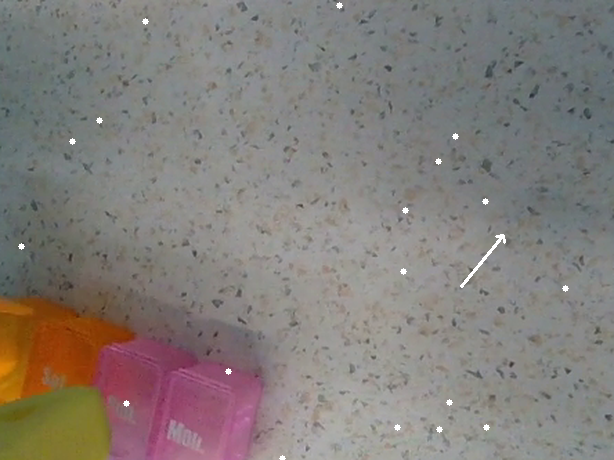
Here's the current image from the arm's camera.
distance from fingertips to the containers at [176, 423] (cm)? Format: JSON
{"estimate_cm": 11.3}
